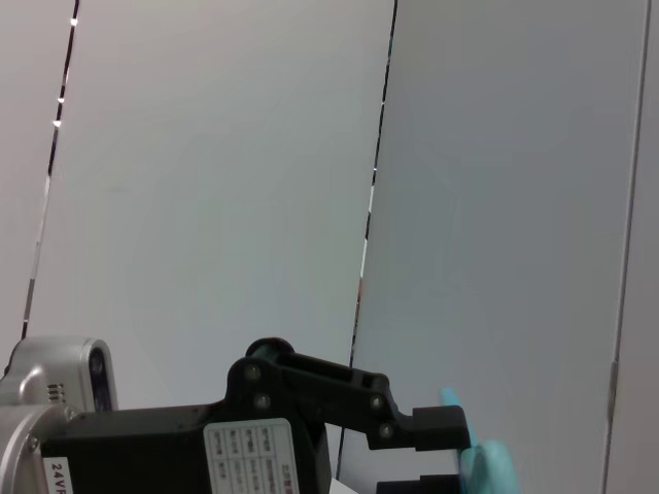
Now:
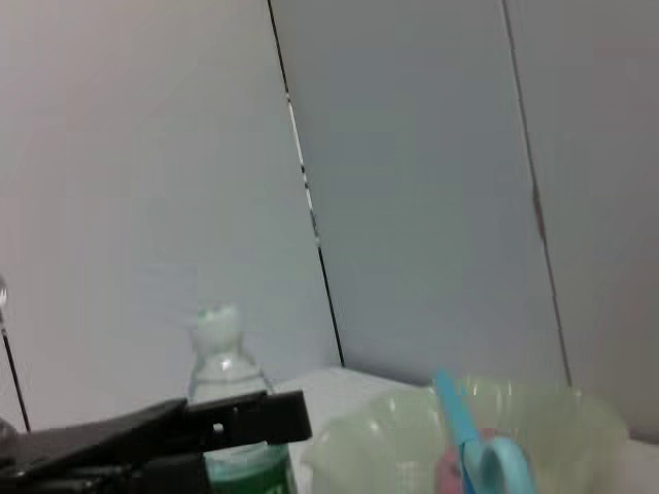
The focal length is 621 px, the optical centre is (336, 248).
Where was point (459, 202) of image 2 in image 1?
[524, 352]
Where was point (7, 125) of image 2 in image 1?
[109, 134]
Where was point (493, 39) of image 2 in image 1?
[611, 207]
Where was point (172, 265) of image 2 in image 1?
[208, 317]
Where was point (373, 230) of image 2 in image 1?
[418, 348]
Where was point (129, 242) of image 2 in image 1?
[176, 281]
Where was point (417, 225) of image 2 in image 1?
[469, 360]
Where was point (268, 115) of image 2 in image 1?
[347, 205]
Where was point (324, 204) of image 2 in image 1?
[373, 306]
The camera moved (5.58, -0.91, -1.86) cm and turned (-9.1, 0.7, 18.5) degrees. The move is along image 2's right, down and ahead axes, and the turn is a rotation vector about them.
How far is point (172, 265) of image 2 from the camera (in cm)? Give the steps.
Same point in image 1: (208, 317)
Lens distortion: small
Without the rotation = (208, 317) rotated by (9.1, -0.7, -18.5) degrees = (214, 258)
Parallax in x = 214 - 172 = 42 px
Pixels from centre = 214 - 336 = -122 px
Depth = (focal length * move right - pixels from centre * move ahead) / parallax = (621 * 5.58 - (-122) * (-1.86)) / 42 = (3465.18 - 226.92) / 42 = 3238.26 / 42 = 77.1 cm
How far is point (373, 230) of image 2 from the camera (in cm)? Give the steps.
Same point in image 1: (418, 348)
Lens distortion: small
Without the rotation = (418, 348) rotated by (9.1, -0.7, -18.5) degrees = (421, 221)
Parallax in x = 421 - 373 = 48 px
Pixels from centre = 421 - 336 = 85 px
Depth = (focal length * move right - pixels from centre * move ahead) / parallax = (621 * 5.58 - 85 * (-1.86)) / 48 = (3465.18 - (-158.1)) / 48 = 3623.28 / 48 = 75.5 cm
